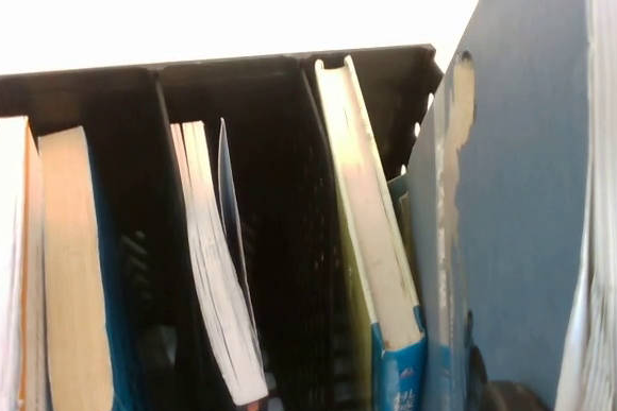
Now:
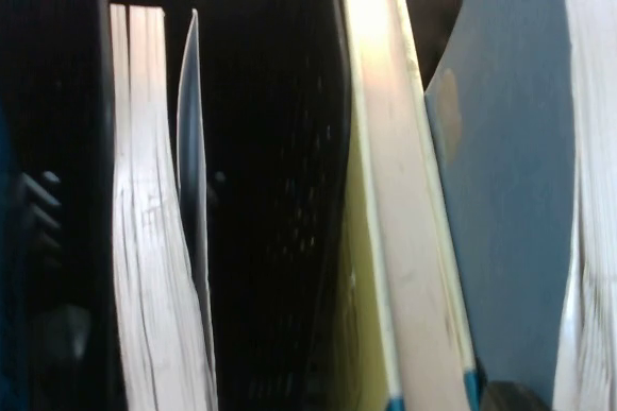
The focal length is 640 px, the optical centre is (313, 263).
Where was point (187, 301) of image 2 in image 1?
[237, 294]
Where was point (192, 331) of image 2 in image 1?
[240, 309]
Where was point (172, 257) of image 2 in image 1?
[225, 271]
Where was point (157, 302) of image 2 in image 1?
[220, 296]
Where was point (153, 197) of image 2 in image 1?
[211, 239]
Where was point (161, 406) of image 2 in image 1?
[229, 348]
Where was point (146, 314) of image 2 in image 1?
[215, 303]
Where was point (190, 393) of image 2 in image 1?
[243, 340]
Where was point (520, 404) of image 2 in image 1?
on the gripper
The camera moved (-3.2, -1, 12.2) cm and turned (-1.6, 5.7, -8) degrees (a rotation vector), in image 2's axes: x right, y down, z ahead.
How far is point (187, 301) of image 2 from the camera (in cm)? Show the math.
Match in image 1: (237, 294)
Lens distortion: small
Corrected for the turn = (237, 294) rotated by (1.6, -5.7, 8) degrees = (169, 261)
Shift in y = 261 - 301 = -40 px
Pixels from centre = 261 - 263 = -2 px
Depth = (focal length · move down - pixels from centre · move ahead) / shift = (640 · (-1) - (-2) · 12.2) / (-40) = (-640 - (-24.4)) / (-40) = -615.6 / (-40) = 15.4 cm
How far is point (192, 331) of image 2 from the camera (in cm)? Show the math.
Match in image 1: (240, 309)
Lens distortion: small
Corrected for the turn = (240, 309) rotated by (1.6, -5.7, 8) degrees = (170, 276)
Shift in y = 276 - 331 = -55 px
Pixels from centre = 276 - 263 = 13 px
Depth = (focal length · move down - pixels from centre · move ahead) / shift = (640 · (-1) - 13 · 12.2) / (-55) = (-640 - 158.6) / (-55) = -798.6 / (-55) = 14.5 cm
